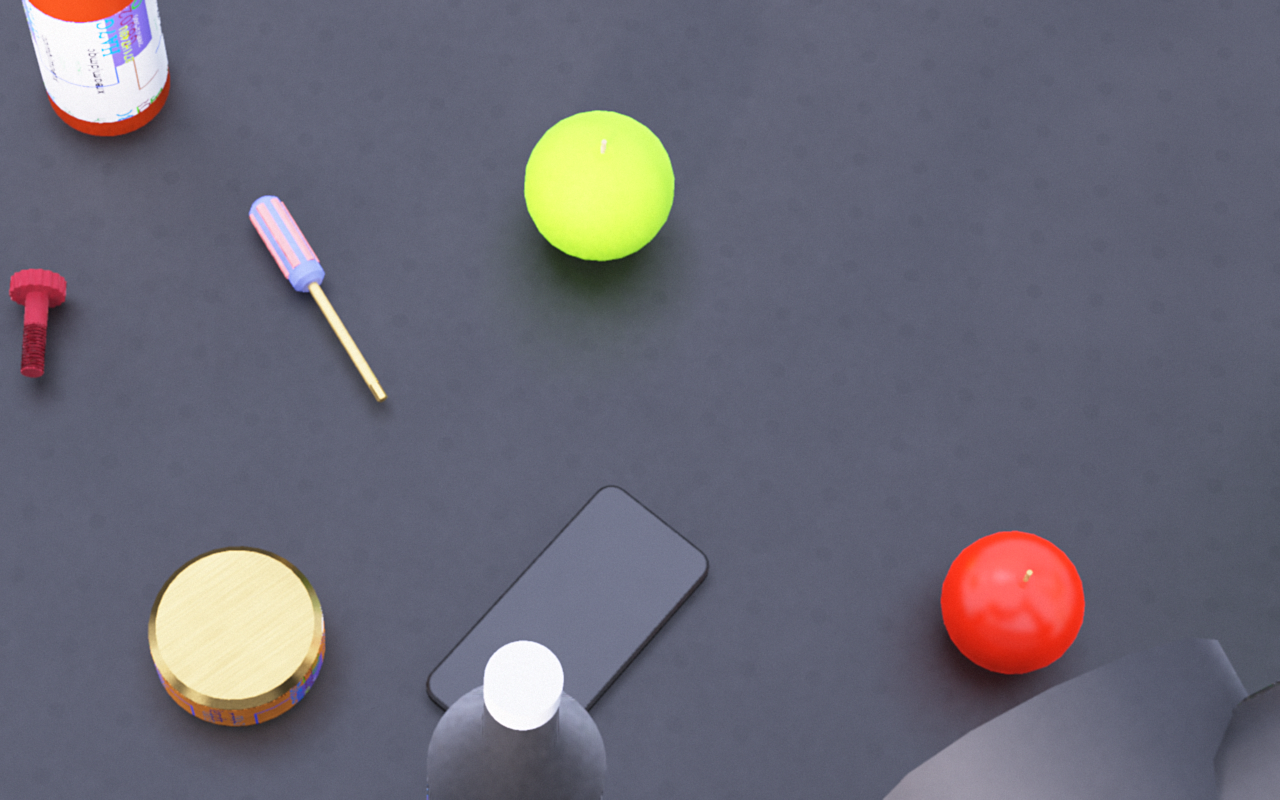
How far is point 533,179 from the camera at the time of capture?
1.38m

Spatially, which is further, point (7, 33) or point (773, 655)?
point (7, 33)

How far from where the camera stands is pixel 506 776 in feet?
3.48

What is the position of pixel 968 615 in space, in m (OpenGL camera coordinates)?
(0.162, -0.106, -1.294)

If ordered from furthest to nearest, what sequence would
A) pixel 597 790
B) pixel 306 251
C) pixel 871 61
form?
1. pixel 871 61
2. pixel 306 251
3. pixel 597 790

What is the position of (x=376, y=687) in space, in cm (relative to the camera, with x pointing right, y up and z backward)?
(-13.2, -14.4, -131.2)

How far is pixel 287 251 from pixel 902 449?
0.34 meters

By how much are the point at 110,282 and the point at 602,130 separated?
0.901ft

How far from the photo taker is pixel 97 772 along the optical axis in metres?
1.28

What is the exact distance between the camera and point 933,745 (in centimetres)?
131.9

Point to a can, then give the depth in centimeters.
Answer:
(237, 636), 128.2 centimeters

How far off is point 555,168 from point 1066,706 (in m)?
0.75

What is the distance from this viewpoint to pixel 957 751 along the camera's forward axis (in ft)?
2.19

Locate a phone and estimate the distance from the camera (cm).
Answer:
(584, 600), 133.0 cm

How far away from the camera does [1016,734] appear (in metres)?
0.66

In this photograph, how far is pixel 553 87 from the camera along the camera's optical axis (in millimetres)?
1463

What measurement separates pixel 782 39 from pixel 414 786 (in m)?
0.48

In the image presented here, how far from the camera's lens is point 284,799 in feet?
4.22

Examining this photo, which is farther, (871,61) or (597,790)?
(871,61)
